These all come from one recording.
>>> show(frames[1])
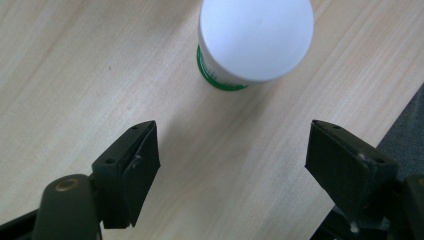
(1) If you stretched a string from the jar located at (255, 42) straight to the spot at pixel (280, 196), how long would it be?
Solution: About 10.3 cm.
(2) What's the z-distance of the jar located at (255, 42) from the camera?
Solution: About 7.3 cm.
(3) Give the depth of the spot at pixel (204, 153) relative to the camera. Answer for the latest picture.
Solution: About 13.0 cm.
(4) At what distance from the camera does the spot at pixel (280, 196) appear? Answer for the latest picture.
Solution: About 13.8 cm.
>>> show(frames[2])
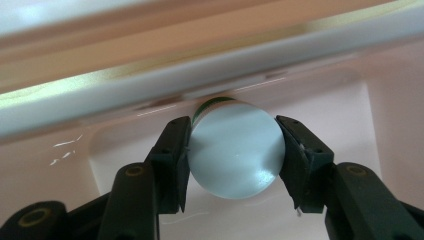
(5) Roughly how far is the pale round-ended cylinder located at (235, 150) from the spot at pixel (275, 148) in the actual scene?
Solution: About 1.7 cm.
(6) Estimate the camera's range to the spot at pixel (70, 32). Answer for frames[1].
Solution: About 11.6 cm.
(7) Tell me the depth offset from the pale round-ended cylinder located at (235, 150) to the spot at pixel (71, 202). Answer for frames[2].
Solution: About 6.3 cm.
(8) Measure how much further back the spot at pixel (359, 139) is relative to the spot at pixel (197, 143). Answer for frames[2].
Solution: About 7.3 cm.
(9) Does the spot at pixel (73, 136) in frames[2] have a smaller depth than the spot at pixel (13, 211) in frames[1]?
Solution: No.
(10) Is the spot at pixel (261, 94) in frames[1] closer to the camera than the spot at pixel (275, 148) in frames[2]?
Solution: No.
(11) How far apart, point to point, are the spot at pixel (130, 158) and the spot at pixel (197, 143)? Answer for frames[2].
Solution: About 8.3 cm.
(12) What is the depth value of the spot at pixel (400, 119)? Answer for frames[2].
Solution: About 14.2 cm.
